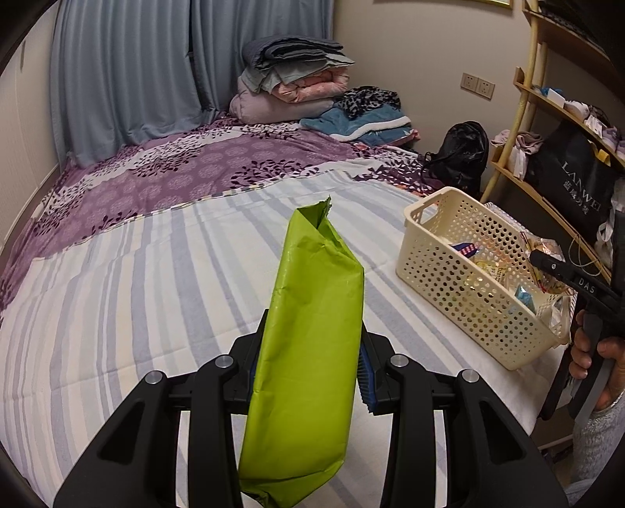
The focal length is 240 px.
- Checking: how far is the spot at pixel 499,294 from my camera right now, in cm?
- approximately 20.7 centimetres
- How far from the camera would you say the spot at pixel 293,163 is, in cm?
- approximately 84.5 centimetres
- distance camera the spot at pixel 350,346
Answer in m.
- approximately 0.083 metres
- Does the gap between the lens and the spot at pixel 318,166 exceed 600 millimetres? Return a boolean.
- true
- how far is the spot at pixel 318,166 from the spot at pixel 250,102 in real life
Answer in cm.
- approximately 68.8 centimetres
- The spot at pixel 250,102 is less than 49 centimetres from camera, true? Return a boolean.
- false
